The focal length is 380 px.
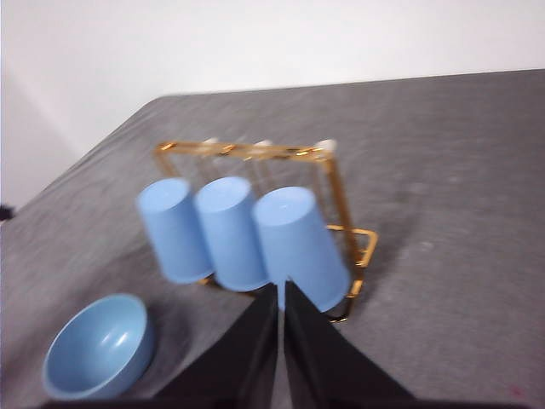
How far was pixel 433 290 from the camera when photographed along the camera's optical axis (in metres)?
0.399

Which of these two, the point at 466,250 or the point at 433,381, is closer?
the point at 433,381

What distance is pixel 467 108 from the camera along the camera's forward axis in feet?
1.971

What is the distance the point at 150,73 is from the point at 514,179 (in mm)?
923

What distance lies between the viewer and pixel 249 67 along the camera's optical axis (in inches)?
34.81

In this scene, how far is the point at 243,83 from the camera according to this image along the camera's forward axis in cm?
92.6

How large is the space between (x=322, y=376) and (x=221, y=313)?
411mm

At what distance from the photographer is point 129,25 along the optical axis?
0.957 meters

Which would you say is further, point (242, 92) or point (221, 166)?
point (242, 92)

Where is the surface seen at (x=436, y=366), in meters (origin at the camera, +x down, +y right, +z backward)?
(0.146, 0.140, -0.345)

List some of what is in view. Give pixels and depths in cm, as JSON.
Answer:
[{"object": "bowl", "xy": [98, 345], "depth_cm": 46.2}]

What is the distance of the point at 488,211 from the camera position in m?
0.448

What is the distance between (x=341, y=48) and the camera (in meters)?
0.752

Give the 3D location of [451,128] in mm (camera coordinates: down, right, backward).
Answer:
(-113, 259, -579)

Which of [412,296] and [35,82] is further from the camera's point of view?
[35,82]

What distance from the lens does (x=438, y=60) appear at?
681 mm

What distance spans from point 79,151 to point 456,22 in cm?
144.0

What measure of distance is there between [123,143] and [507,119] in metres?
0.799
